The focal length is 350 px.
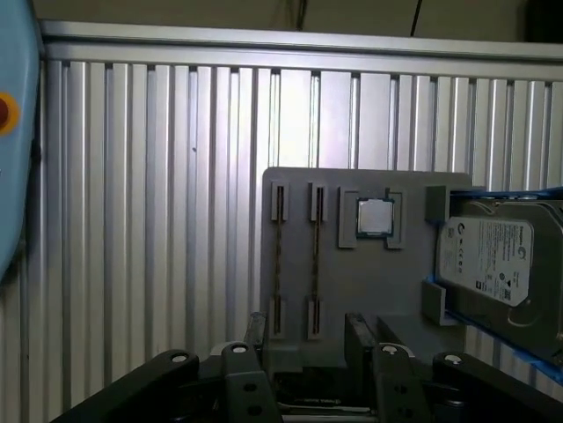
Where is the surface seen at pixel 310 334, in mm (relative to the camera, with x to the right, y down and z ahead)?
(27, 109, 319)

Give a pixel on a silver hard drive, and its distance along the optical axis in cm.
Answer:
[497, 265], 25.2 cm

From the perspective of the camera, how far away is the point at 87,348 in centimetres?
33.7

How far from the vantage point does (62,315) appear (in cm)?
33.3

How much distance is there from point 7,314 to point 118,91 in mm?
239

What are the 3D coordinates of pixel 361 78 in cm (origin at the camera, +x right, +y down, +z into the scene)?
(7.7, -13.3, 33.8)

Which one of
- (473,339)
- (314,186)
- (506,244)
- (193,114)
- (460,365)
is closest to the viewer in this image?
(460,365)

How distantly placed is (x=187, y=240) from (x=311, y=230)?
12.0cm

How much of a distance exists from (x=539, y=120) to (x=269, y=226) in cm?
29.4

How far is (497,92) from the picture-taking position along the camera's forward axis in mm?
345

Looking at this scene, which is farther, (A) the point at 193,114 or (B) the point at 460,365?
(A) the point at 193,114

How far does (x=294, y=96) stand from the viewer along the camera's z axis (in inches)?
13.22

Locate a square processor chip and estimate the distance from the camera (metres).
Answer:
[375,218], 0.325 metres

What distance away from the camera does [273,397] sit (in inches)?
3.29

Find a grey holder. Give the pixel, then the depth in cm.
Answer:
(369, 281), 34.0 cm

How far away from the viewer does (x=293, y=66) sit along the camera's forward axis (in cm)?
33.5

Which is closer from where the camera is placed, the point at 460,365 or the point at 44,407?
the point at 460,365

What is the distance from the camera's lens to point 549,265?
0.686 feet

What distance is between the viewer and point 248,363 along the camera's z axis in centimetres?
10.0

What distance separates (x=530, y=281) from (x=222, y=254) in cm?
24.8
